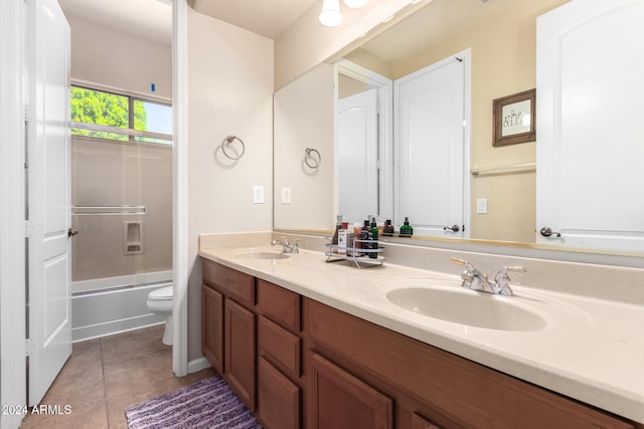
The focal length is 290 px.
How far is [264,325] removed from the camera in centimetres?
121

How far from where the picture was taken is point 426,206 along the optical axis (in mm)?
1240

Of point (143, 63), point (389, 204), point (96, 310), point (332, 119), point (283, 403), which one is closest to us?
point (283, 403)

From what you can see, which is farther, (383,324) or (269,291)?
(269,291)

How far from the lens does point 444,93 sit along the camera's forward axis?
1160 mm

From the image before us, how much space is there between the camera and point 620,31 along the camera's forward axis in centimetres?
79

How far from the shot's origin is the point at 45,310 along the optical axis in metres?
1.62

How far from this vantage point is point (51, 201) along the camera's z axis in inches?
66.7

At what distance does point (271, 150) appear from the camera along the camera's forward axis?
2176 mm

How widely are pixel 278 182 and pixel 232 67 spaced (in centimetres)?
83

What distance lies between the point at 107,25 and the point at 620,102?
12.4 ft

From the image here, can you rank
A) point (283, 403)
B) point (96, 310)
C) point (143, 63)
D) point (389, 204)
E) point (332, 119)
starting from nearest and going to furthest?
point (283, 403)
point (389, 204)
point (332, 119)
point (96, 310)
point (143, 63)

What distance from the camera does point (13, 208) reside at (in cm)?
138

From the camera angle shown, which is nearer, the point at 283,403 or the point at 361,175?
the point at 283,403

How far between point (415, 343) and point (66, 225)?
230cm

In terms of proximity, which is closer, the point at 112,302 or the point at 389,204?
the point at 389,204

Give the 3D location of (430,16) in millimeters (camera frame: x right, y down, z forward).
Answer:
(441, -809, 1196)

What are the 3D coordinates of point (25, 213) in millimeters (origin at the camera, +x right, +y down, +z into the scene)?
(-1489, -5, 1473)

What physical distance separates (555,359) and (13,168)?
82.3 inches

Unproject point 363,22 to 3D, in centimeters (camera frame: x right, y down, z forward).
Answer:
(21, -97, 147)

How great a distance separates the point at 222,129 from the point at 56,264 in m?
1.30

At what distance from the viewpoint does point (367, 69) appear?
1.50 meters

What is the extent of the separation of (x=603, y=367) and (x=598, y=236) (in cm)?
55
